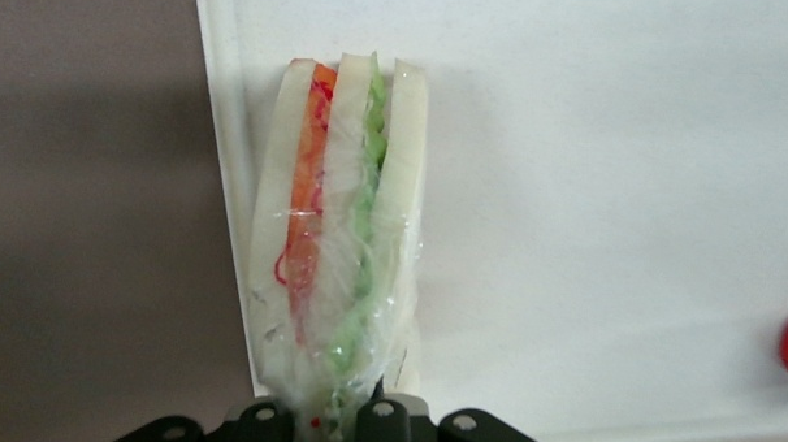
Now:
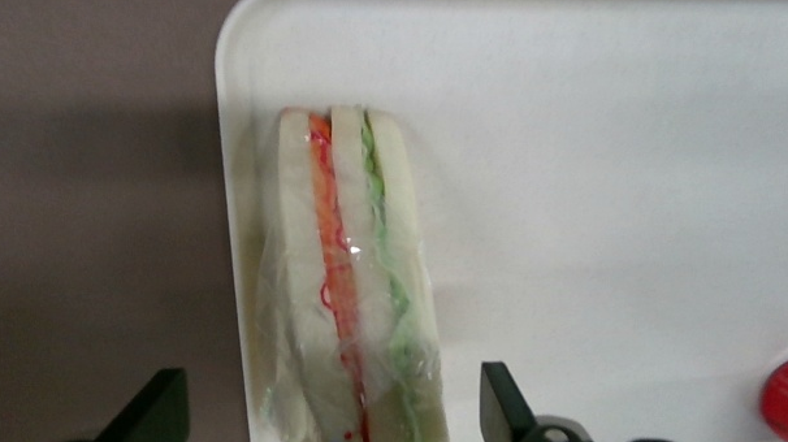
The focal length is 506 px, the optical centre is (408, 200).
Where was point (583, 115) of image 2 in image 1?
[591, 44]
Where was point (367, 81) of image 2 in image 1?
[360, 13]
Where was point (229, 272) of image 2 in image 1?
[224, 224]
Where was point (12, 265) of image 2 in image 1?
out of view
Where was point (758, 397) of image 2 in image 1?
[777, 340]
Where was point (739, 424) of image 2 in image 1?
[757, 368]
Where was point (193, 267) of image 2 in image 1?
[186, 219]
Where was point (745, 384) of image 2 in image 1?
[764, 327]
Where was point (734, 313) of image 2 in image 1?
[752, 254]
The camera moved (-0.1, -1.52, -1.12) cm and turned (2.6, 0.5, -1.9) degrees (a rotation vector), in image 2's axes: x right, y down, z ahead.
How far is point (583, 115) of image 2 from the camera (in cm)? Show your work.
In image 1: (591, 44)
Lens distortion: small
Corrected for the turn = (591, 44) rotated by (-2.6, -0.5, 1.9) degrees = (588, 75)
Shift in y = 75 - 115 = -40 px
Pixels from centre = 75 - 200 = -125 px
Depth = (focal length × move down - pixels from centre × move ahead) / shift = (506 × (-1.52) - (-125) × (-1.12)) / (-40) = (-769.12 - 140) / (-40) = -909.12 / (-40) = 22.7 cm
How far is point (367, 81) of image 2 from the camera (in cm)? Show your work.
In image 1: (360, 13)
Lens distortion: small
Corrected for the turn = (360, 13) rotated by (-2.6, -0.5, 1.9) degrees = (362, 37)
Shift in y = 37 - 81 = -44 px
Pixels from centre = 37 - 200 = -163 px
Depth = (focal length × move down - pixels from centre × move ahead) / shift = (506 × (-1.52) - (-163) × (-1.12)) / (-44) = (-769.12 - 182.56) / (-44) = -951.68 / (-44) = 21.6 cm
